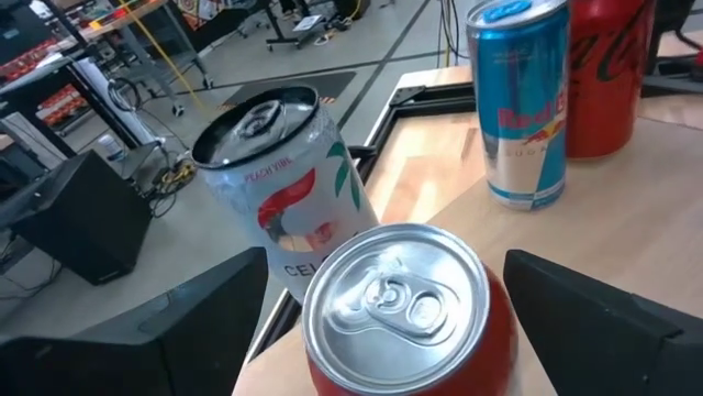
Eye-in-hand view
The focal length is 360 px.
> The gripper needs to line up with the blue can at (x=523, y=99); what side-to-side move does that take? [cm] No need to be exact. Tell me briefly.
8 centimetres to the right, more or less.
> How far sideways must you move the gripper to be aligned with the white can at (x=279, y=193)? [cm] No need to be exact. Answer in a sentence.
It comes to 4 centimetres to the left.
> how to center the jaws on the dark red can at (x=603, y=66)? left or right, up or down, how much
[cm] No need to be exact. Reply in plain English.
14 centimetres to the right and 6 centimetres up in the gripper's frame.
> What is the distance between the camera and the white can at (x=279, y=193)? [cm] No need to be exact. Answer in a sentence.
I'd say 12 centimetres.
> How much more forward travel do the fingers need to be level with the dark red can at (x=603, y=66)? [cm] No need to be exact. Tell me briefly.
About 13 centimetres along the axis.
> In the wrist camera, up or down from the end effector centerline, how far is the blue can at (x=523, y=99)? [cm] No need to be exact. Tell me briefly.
About 4 centimetres up.
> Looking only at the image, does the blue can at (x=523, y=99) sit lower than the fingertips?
No.
